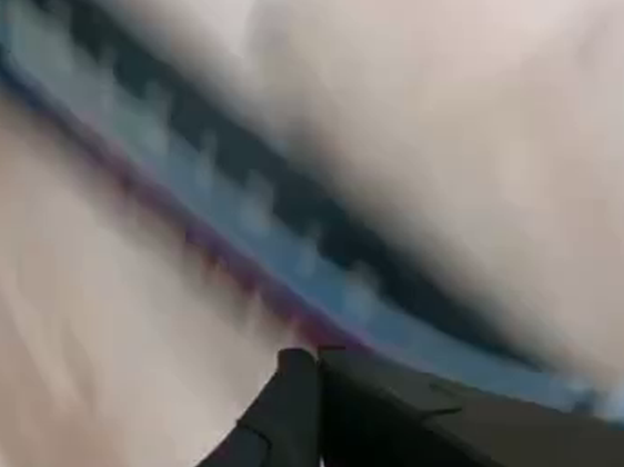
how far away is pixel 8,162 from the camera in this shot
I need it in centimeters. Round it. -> roughly 22 cm
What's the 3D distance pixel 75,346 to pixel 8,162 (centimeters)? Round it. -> roughly 8 cm
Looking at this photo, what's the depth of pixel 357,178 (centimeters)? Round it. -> roughly 21 cm
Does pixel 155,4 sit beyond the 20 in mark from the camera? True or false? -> false
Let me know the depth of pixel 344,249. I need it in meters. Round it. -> roughly 0.22 m
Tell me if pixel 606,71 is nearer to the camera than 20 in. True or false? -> true
